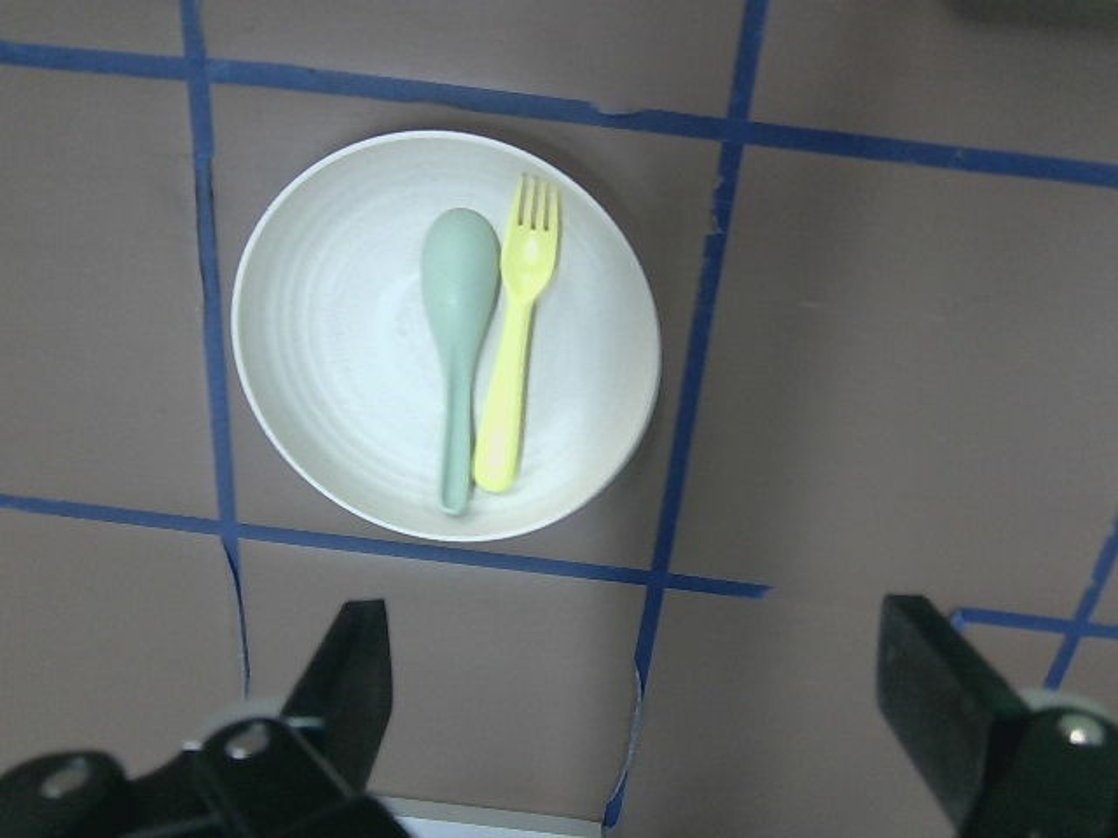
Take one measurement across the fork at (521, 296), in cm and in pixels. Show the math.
Real span ≈ 15.4 cm
Edges: (489, 491), (541, 181)
Apparent span = √((541 - 489)² + (491 - 181)²) = 314 px
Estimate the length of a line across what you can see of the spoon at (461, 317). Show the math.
Real span ≈ 14.9 cm
Edges: (461, 208), (461, 512)
Apparent span = 512 - 208 = 304 px
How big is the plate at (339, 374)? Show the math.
Real span ≈ 19.7 cm
Edges: (231, 336), (659, 336)
Apparent span = 659 - 231 = 428 px
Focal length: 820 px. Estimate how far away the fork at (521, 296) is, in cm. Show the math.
Depth = focal length × real span / apparent span = 820 × 15.4 / 314 = 40.2 cm
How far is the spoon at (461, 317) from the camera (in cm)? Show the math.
Depth = focal length × real span / apparent span = 820 × 14.9 / 304 = 40.2 cm
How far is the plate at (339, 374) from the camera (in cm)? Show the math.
Depth = focal length × real span / apparent span = 820 × 19.7 / 428 = 37.7 cm
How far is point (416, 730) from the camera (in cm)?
50.2
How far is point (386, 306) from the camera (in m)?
0.393
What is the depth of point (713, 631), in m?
0.467
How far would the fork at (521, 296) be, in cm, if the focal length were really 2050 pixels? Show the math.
Depth = focal length × real span / apparent span = 2050 × 15.4 / 314 = 100.5 cm
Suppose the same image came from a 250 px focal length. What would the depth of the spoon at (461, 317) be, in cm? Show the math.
Depth = focal length × real span / apparent span = 250 × 14.9 / 304 = 12.3 cm
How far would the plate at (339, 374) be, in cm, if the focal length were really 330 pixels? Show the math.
Depth = focal length × real span / apparent span = 330 × 19.7 / 428 = 15.2 cm
